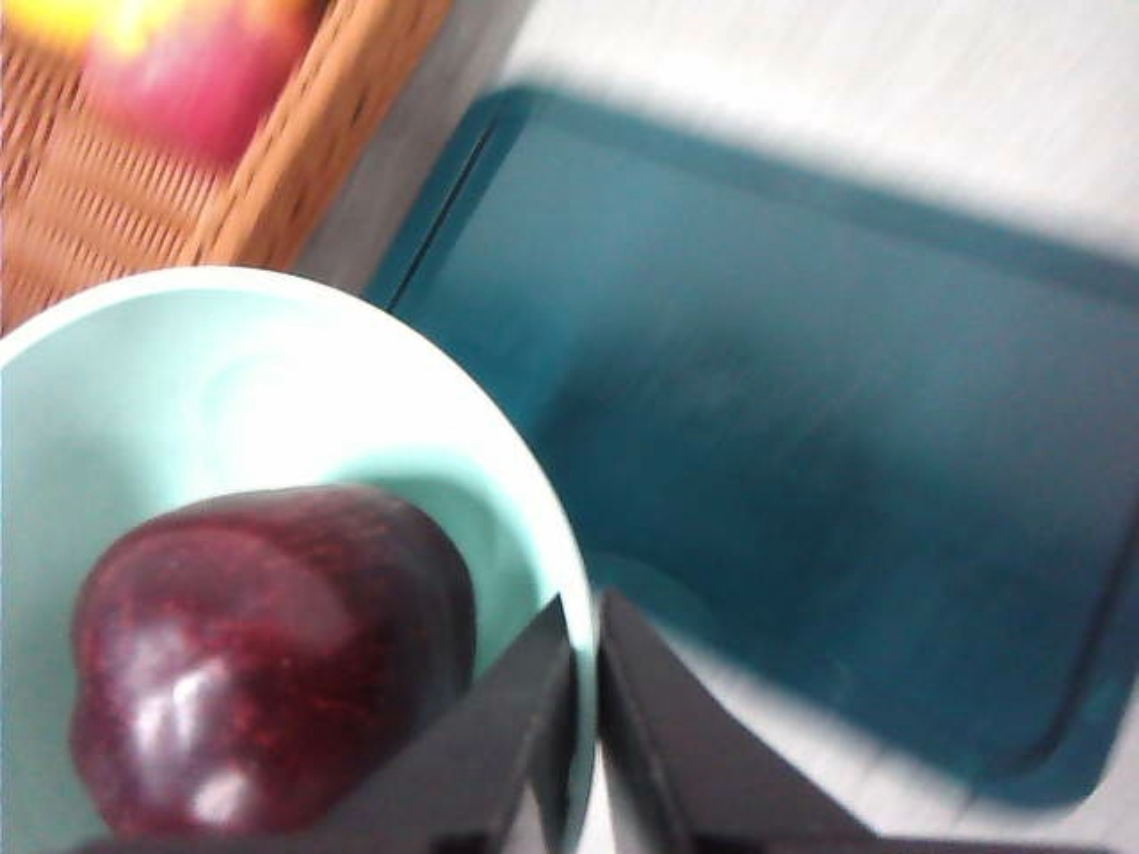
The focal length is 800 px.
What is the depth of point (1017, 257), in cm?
24.7
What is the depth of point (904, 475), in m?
0.238
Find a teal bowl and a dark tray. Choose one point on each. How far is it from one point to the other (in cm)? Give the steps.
Teal bowl: at (168, 390), depth ≈ 13.7 cm
Dark tray: at (824, 410), depth ≈ 24.9 cm
Difference across the image ≈ 14.5 cm
Depth difference = 24.9 − 13.7 = 11.2 cm
Distance = √(difference across the image² + depth difference²) = √(14.5² + 11.2²) = 18.3 cm
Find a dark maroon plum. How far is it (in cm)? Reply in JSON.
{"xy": [271, 639], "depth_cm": 10.6}
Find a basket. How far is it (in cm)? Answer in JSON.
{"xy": [100, 205], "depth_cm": 32.8}
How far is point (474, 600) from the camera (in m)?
0.142
